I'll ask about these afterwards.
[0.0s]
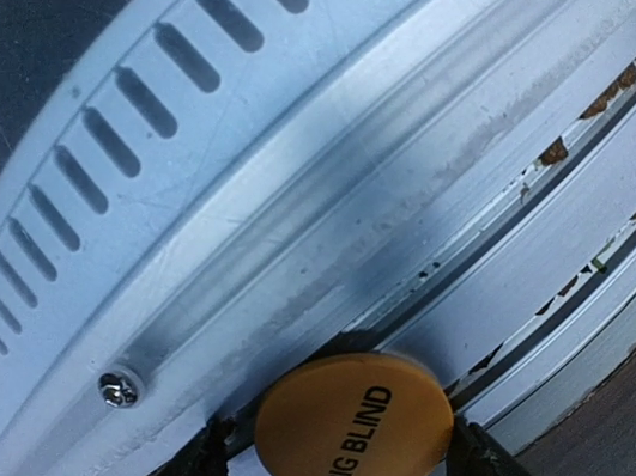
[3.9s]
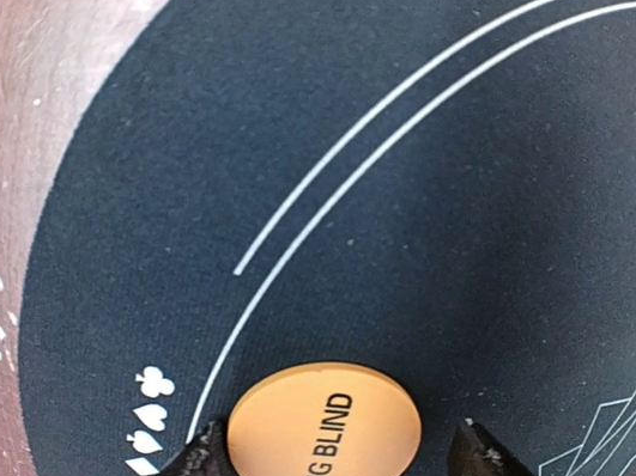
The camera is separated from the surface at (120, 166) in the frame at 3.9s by 7.5 centimetres.
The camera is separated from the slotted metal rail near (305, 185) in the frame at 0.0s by 7.4 centimetres.
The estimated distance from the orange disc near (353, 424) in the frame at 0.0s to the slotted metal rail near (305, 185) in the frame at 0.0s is 5.4 centimetres.
